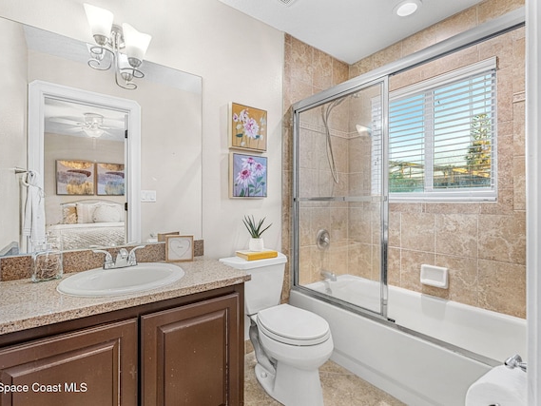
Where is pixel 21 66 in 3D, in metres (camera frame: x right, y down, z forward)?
(-1.19, -0.65, 1.31)

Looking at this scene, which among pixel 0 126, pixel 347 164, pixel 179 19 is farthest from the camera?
pixel 347 164

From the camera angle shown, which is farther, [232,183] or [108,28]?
[232,183]

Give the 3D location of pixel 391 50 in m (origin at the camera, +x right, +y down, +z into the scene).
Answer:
(1.05, -1.33, 2.49)

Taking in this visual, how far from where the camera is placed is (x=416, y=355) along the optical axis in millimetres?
1563

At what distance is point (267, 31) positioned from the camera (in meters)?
2.23

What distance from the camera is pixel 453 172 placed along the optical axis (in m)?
2.14

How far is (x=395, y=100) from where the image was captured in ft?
7.97

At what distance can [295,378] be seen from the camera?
158 cm

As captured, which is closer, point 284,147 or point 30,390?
point 30,390

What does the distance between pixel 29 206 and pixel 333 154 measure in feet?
6.38

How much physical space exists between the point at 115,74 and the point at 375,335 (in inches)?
86.0

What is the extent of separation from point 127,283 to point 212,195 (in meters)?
0.78

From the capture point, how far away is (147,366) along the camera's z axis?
108 centimetres

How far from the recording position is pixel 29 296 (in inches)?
41.3

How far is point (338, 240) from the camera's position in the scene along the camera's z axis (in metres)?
2.29

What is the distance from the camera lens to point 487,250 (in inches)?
76.0

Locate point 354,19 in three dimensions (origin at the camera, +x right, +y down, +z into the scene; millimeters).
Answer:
(624, -1375, 2125)

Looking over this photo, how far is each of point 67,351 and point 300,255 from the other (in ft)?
5.69

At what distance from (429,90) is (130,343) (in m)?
2.58

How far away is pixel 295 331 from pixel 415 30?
7.97ft

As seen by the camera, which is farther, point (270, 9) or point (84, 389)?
point (270, 9)

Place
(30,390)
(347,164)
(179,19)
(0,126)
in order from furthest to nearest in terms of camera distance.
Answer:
1. (347,164)
2. (179,19)
3. (0,126)
4. (30,390)
